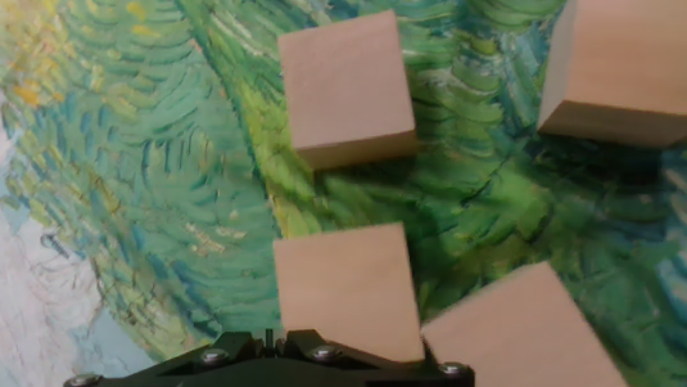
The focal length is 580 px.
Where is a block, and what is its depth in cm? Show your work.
Location: (351, 121)
Endpoints: (334, 23), (358, 162)
Span in pixels = sqrt((358 - 334)**2 + (162 - 23)**2) = 141 px
True span ~ 7.2 cm
Depth = focal length * true span / span in pixels = 580 * 7.2 / 141 = 29.6 cm
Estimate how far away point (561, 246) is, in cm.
29.2
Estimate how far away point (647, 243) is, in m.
0.285
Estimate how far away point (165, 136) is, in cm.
35.3
